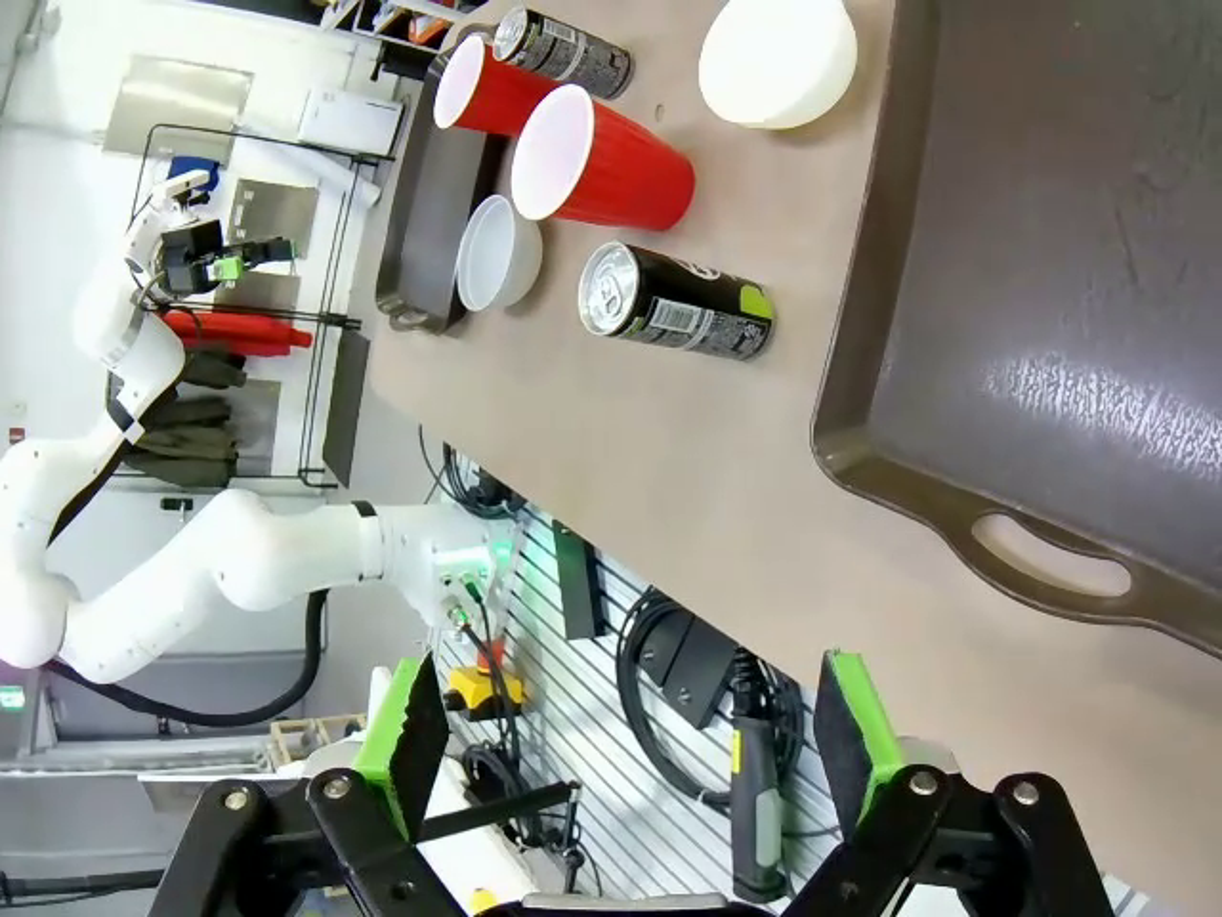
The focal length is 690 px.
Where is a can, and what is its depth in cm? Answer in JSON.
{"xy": [646, 297], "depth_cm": 35.4}
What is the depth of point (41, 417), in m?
3.09
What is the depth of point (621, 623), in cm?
75.9
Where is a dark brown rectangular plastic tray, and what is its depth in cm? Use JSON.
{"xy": [1024, 367], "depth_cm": 29.2}
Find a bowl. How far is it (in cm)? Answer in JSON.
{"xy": [503, 243], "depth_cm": 63.4}
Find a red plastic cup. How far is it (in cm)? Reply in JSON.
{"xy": [587, 163], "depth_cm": 40.4}
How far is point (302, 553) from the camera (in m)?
0.81
